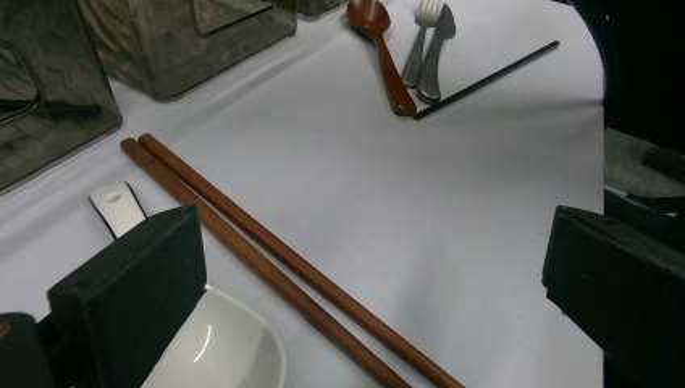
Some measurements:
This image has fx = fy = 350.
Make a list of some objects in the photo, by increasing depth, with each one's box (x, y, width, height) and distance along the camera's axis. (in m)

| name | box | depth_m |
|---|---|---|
| brown wooden chopstick | [121, 137, 288, 249] | 0.154 |
| translucent gray plastic container | [0, 0, 121, 192] | 0.162 |
| brown wooden chopstick | [139, 134, 325, 254] | 0.170 |
| translucent gray plastic container | [79, 0, 218, 100] | 0.199 |
| silver knife | [417, 5, 39, 98] | 0.260 |
| brown wooden spoon | [346, 0, 71, 116] | 0.316 |
| thin black stick | [414, 40, 145, 80] | 0.363 |
| silver fork | [402, 0, 42, 87] | 0.365 |

